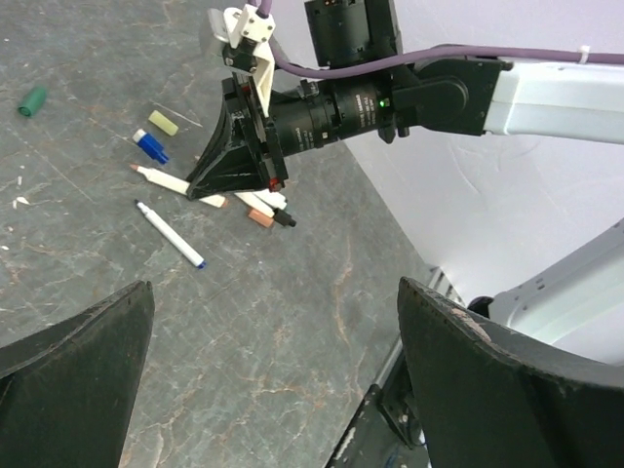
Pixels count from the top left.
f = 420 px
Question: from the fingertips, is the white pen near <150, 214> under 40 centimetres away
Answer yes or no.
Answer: yes

